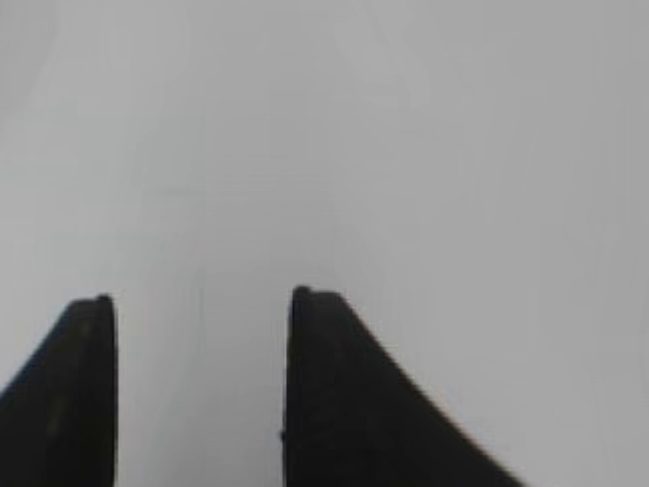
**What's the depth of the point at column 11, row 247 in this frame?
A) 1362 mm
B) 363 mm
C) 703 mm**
B

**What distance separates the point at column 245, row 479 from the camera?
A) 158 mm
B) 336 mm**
B

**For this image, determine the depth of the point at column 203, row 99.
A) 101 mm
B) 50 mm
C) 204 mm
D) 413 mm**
D

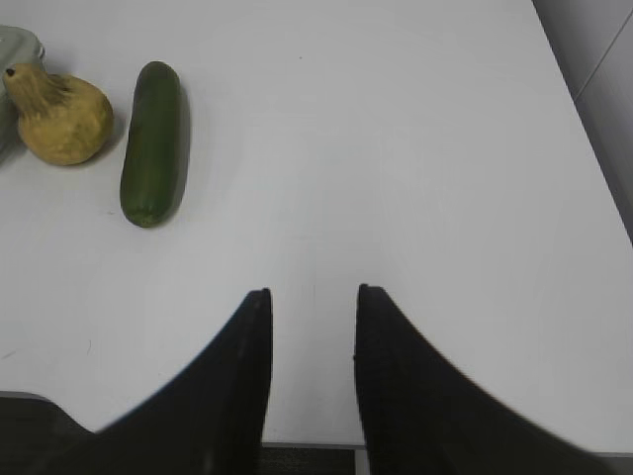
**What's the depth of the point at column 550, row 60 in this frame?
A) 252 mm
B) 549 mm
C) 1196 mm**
B

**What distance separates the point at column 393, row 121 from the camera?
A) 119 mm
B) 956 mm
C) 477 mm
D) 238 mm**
C

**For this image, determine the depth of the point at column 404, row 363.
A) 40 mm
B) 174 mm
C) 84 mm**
C

